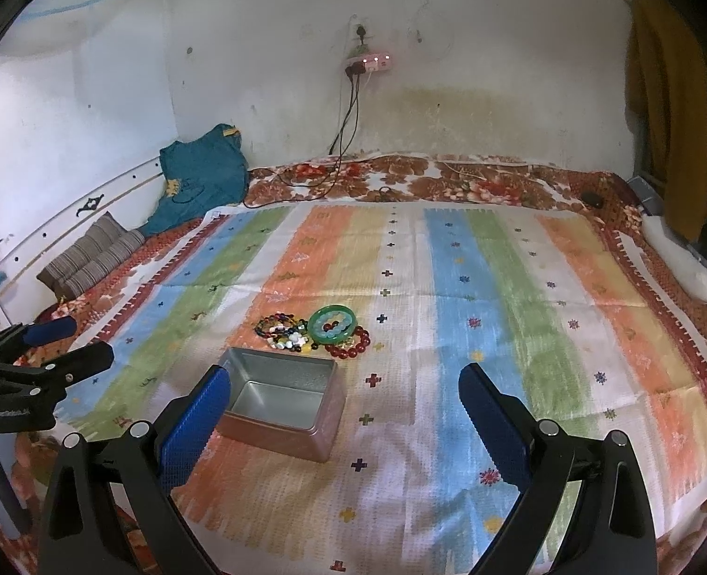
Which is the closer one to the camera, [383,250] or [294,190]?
[383,250]

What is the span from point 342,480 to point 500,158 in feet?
3.683

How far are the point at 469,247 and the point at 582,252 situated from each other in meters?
0.320

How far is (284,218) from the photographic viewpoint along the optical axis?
786mm

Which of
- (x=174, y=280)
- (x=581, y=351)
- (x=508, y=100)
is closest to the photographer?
(x=581, y=351)

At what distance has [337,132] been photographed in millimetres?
1021

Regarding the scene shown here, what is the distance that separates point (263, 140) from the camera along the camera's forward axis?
3.600ft

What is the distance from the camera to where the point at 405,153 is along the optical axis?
1007 mm

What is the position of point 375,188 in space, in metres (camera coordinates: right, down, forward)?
(0.072, -0.323, 0.902)

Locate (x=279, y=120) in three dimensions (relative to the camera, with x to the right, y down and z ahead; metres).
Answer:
(-0.306, -0.700, 1.031)

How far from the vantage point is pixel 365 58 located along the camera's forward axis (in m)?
0.774

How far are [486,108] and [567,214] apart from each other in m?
0.485

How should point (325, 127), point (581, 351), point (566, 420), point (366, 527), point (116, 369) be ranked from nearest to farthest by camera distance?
point (366, 527) < point (566, 420) < point (581, 351) < point (116, 369) < point (325, 127)

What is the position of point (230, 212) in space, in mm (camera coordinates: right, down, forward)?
(-421, -259, 898)

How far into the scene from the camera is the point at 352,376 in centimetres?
35.8

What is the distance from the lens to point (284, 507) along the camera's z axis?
214 millimetres

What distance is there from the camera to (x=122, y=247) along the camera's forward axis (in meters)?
0.720

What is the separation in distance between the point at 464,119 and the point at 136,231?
1251 millimetres

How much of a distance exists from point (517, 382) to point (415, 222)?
484 mm

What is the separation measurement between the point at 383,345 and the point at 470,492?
23.1 centimetres

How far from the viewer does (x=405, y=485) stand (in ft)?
0.753

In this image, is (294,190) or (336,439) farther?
(294,190)
